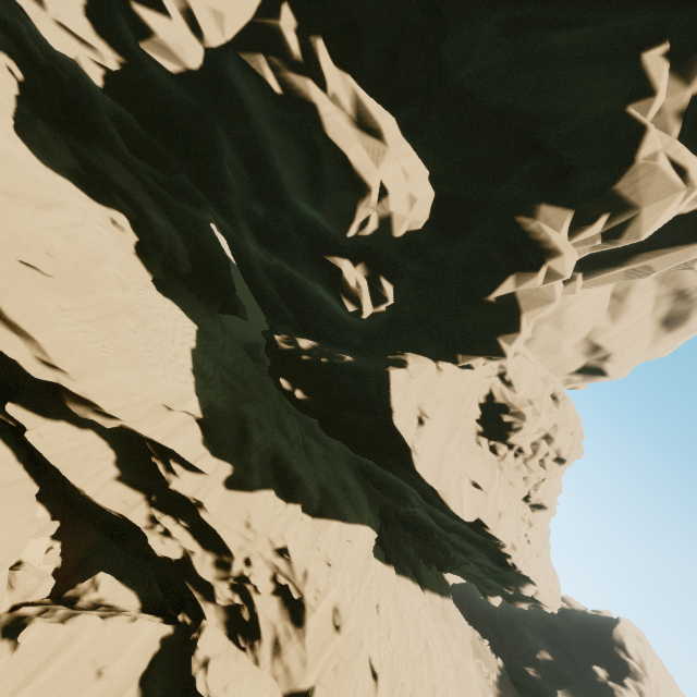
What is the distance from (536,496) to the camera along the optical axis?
1769 centimetres

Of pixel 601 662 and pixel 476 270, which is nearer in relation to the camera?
pixel 476 270

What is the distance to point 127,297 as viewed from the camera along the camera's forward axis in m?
12.5

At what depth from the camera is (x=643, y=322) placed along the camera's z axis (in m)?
25.0

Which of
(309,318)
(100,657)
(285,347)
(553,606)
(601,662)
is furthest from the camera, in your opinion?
(601,662)

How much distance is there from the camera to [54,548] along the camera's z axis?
1193 centimetres

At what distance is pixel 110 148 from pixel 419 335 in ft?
51.2

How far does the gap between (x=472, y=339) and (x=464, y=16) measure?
11.4m

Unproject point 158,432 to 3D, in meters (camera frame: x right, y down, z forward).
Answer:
(-6.08, 2.70, 11.14)

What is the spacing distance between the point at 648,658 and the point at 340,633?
71.5 m

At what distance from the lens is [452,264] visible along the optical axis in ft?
46.8

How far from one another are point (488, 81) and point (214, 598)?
2051 centimetres

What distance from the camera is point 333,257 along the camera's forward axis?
13453mm

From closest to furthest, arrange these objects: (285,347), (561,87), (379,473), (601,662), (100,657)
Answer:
(100,657), (561,87), (285,347), (379,473), (601,662)

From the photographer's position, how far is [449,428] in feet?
48.3

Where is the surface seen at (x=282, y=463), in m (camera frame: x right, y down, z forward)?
(-2.92, 5.09, 15.45)

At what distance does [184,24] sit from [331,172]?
5.42 m

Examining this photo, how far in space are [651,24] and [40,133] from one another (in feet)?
61.1

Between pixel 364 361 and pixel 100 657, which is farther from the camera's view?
pixel 364 361

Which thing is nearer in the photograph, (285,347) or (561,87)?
(561,87)

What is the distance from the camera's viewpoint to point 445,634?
26.7 metres

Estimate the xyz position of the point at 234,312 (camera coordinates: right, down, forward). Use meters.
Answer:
(-7.09, -2.27, 21.70)

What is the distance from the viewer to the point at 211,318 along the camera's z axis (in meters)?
18.0
